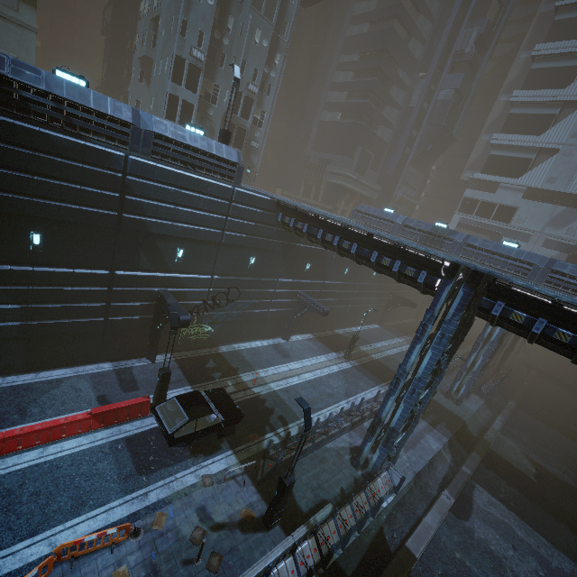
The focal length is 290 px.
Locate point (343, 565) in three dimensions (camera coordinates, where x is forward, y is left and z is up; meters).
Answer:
(11.65, -2.20, -11.19)

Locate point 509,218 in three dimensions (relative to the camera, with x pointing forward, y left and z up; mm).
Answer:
(43438, -33325, 10520)

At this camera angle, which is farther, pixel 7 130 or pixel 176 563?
pixel 7 130

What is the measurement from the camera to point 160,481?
12.1 metres

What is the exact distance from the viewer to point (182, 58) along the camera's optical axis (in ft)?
82.5

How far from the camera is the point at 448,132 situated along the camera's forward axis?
47031 millimetres

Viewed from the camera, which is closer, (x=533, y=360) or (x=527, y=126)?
(x=527, y=126)

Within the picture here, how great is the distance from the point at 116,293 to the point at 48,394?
18.9ft

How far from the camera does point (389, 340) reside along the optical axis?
117 ft

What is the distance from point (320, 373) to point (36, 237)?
19.8 meters

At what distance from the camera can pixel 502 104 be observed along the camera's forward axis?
1836 inches

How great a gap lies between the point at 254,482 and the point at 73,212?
49.2 feet

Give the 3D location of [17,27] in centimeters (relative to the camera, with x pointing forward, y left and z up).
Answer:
(2216, 2081, 2004)

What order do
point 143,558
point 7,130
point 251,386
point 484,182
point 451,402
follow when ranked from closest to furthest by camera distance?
1. point 143,558
2. point 7,130
3. point 251,386
4. point 451,402
5. point 484,182

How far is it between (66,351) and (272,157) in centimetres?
4458

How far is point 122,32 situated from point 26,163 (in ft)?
114

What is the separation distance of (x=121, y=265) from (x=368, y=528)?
58.6 ft

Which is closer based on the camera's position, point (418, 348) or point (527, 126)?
point (418, 348)

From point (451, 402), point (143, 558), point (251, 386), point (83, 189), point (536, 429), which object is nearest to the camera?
point (143, 558)

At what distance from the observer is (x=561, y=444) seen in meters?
27.0

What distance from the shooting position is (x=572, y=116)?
38.7 m

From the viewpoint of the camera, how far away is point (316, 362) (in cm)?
2516

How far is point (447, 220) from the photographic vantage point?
6269 cm
